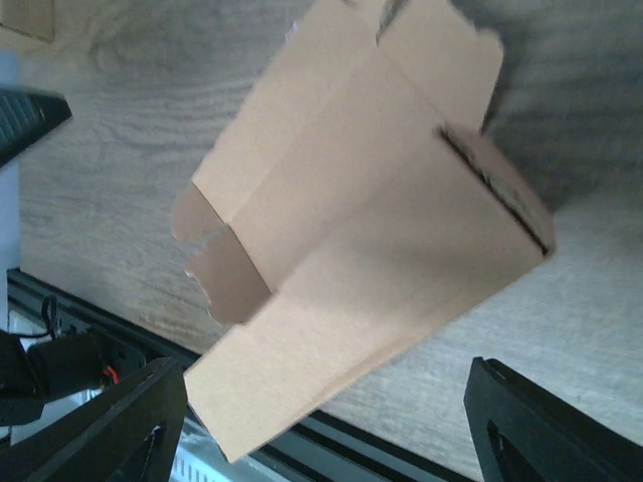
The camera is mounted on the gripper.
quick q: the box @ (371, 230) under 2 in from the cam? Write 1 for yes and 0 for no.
0
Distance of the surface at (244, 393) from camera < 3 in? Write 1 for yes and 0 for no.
0
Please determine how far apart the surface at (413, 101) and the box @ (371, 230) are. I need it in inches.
4.8
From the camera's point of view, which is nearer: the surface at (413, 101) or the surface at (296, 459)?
surface at (413, 101)
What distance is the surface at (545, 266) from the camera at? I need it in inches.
7.5
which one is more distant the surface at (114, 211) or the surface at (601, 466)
surface at (114, 211)
